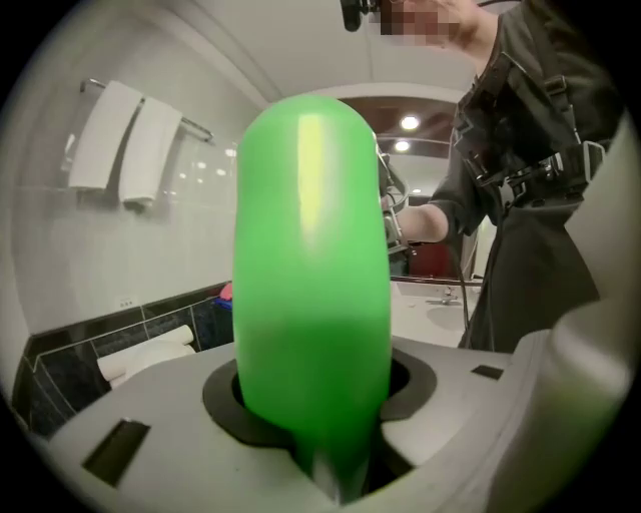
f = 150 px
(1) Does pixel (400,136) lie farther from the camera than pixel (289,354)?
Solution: Yes.
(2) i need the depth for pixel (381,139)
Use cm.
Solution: The camera depth at pixel (381,139) is 96.8 centimetres.
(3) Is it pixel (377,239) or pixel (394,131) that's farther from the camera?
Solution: Seen from the camera, of pixel (377,239) and pixel (394,131) the further one is pixel (394,131).
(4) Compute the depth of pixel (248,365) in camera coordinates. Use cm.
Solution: The depth of pixel (248,365) is 5.4 centimetres.
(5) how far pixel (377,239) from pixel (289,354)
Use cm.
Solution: The distance from pixel (377,239) to pixel (289,354) is 5.8 centimetres.
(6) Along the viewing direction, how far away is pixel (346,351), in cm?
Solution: From where the picture was taken, pixel (346,351) is about 5.1 centimetres away.
